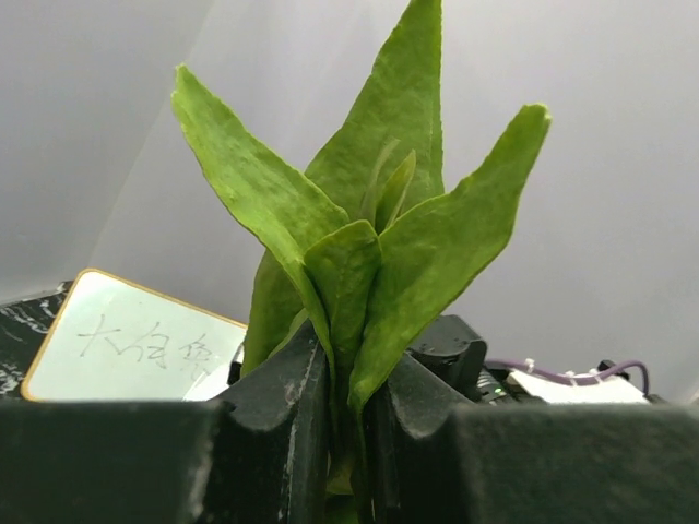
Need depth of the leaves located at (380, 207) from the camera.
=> 12.2 centimeters.
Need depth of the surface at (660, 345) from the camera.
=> 75.3 centimeters.
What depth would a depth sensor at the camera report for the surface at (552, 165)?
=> 74.7 centimeters.
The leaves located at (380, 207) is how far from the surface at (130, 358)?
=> 66.9 centimeters.
